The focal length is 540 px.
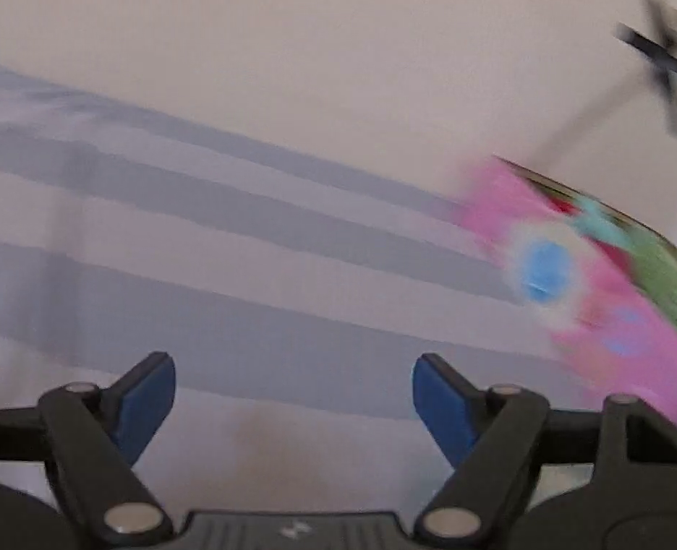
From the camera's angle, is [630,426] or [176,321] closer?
[630,426]

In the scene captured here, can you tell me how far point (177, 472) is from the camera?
167mm

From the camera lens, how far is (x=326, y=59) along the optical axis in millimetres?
433

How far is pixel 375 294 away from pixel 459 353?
6.1 cm

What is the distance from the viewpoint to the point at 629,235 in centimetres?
49.9

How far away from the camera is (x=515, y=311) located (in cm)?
38.2

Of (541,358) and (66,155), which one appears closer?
(66,155)

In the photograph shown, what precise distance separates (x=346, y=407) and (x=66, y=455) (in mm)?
167

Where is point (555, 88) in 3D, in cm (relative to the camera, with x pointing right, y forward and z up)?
(22.8, 50.1, 18.8)

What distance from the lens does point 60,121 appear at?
32.7 centimetres

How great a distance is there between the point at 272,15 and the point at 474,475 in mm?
410

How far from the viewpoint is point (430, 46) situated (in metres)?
0.45

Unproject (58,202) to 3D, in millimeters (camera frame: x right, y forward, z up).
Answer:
(-146, 252, 37)

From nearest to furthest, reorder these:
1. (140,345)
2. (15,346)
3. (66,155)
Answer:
1. (15,346)
2. (140,345)
3. (66,155)

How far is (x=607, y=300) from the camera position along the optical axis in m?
0.32

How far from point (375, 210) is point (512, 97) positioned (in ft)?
0.67

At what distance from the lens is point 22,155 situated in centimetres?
27.2

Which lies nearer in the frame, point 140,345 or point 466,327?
point 140,345

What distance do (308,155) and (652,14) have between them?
0.42m

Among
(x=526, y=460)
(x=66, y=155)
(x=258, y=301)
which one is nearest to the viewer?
(x=526, y=460)

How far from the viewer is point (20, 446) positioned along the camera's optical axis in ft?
0.27

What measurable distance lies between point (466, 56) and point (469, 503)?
0.47 meters

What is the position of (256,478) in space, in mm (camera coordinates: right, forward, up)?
(-28, 180, -73)
